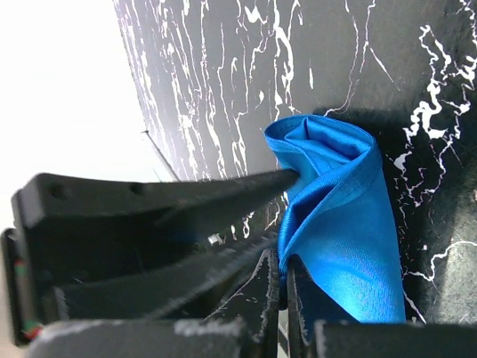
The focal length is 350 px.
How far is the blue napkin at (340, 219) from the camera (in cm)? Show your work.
Real size ≈ 5.1 cm
Edge pixels: (280, 226), (392, 214)
Size in the image = √((392 - 280)² + (226 - 214)²) = 113 px
Distance from the camera = focal length · real size / size in the image = 350 · 5.1 / 113 = 15.8 cm
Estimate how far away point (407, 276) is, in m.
0.176
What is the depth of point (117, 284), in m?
0.133
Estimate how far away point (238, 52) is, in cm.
23.6
